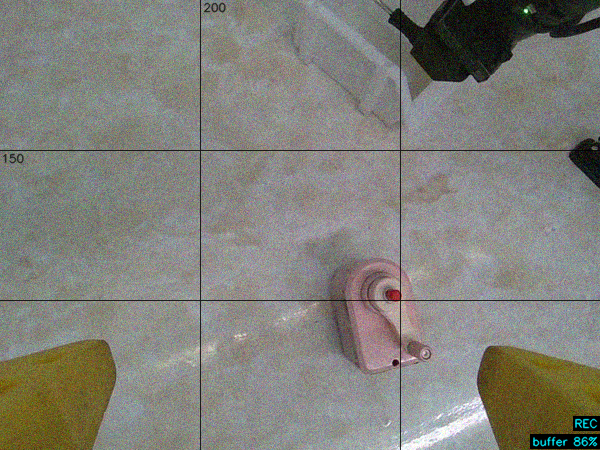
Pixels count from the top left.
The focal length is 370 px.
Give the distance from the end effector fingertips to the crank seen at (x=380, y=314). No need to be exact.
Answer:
20 centimetres
